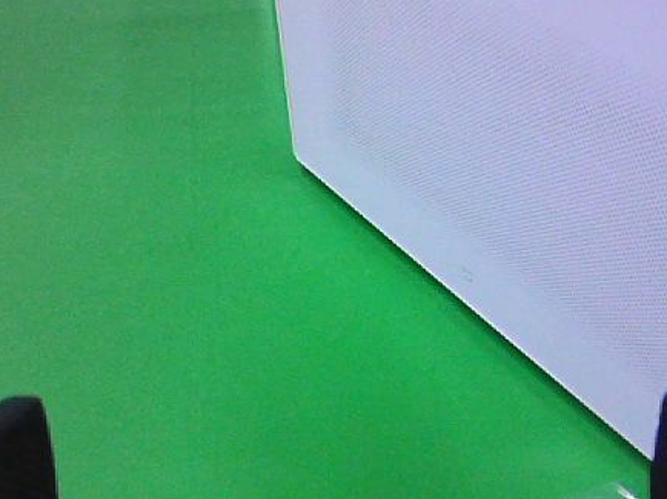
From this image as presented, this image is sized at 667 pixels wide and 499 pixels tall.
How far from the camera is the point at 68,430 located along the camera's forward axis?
16.69 inches

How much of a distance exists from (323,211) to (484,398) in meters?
0.180

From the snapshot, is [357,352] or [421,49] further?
[357,352]

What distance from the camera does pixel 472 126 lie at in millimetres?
368

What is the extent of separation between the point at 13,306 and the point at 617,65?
38.6cm

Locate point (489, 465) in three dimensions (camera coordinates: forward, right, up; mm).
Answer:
(391, 81, -112)

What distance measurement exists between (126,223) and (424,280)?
0.212 m

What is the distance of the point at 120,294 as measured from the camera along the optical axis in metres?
0.490

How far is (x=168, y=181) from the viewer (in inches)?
22.10

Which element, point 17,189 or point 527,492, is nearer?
point 527,492

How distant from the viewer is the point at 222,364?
17.58 inches

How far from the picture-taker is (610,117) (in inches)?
11.63

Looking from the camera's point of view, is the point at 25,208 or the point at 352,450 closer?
the point at 352,450

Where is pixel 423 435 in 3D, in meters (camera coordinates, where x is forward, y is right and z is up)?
(0.406, 0.048, -0.100)

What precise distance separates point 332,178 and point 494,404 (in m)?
0.193

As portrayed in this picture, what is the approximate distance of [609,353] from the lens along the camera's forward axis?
365mm

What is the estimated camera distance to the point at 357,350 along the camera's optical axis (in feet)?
1.465

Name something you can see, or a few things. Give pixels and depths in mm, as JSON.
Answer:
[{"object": "microwave door", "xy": [558, 148], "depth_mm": 327}]
